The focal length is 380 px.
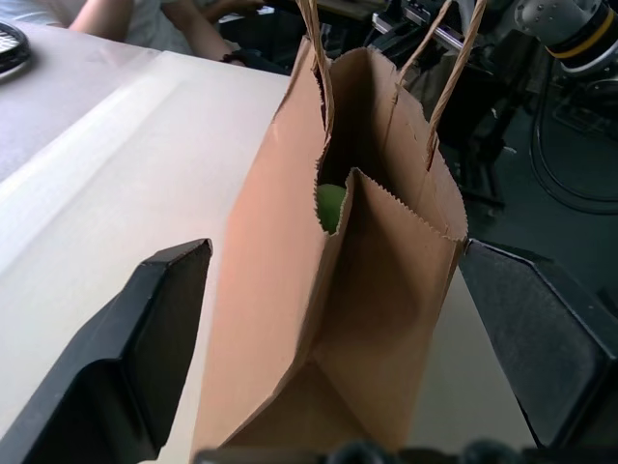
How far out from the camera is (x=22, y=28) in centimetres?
47.9

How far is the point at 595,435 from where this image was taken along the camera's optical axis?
63mm

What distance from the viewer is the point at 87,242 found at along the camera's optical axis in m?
0.238

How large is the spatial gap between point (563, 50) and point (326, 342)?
15.80 inches

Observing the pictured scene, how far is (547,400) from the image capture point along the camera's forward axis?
70 mm

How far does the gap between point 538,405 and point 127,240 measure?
241mm

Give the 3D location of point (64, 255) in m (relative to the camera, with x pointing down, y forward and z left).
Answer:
(0.013, 0.227, 0.149)

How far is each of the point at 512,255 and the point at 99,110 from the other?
399 mm

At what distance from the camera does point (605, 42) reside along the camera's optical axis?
34.0cm

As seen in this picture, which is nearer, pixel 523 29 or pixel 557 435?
pixel 557 435

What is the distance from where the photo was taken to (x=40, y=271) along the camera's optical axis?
0.703 feet

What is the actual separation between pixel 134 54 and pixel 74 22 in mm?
233

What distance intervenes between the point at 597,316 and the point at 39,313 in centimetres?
23.2

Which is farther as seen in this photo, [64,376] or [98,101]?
[98,101]

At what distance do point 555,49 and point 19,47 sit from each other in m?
0.561

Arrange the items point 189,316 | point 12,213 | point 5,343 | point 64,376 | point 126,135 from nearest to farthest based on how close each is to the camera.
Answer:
1. point 64,376
2. point 189,316
3. point 5,343
4. point 12,213
5. point 126,135

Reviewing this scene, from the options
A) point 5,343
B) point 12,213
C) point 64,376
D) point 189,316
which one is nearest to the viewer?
point 64,376

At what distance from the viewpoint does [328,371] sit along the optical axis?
125mm

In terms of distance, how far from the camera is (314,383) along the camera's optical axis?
13.9 cm

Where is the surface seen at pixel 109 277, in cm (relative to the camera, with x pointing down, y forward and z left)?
(2.5, 22.1, 11.8)

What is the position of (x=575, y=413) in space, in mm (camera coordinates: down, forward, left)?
(31, 64, -45)

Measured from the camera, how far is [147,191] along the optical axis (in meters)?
0.287

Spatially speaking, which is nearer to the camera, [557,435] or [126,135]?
[557,435]
